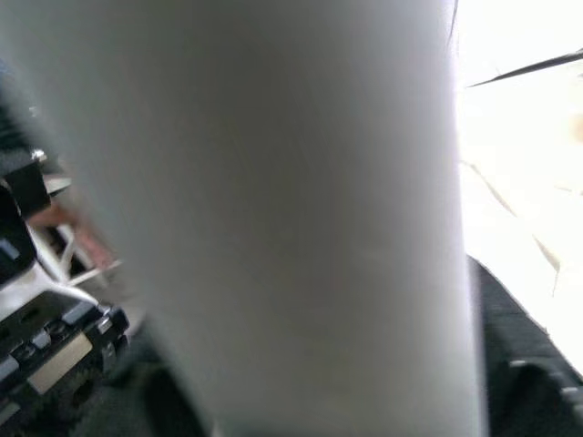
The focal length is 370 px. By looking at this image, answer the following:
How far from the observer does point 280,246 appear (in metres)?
0.050

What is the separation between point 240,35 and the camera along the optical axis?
0.133ft

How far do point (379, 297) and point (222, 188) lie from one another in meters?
0.027

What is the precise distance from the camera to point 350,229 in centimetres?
4.9

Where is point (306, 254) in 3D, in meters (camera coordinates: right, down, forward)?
(0.002, 0.005, 0.050)

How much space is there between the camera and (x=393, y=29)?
0.044 metres

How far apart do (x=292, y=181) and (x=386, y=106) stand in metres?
0.015

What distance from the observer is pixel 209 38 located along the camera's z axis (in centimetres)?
4.1

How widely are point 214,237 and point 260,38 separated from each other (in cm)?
2.6

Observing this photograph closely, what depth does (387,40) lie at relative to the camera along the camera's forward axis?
44 millimetres

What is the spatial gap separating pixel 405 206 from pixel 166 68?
0.114 feet

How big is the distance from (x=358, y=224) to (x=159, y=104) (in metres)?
0.029

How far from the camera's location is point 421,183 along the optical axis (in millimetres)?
51

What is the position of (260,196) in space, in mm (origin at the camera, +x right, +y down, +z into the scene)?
(-4, -2, 47)

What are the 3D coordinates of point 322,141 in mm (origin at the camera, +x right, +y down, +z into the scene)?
(3, -9, 45)

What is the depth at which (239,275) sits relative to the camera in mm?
53

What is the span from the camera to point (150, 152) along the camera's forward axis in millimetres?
47

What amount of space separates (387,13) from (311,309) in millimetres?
40
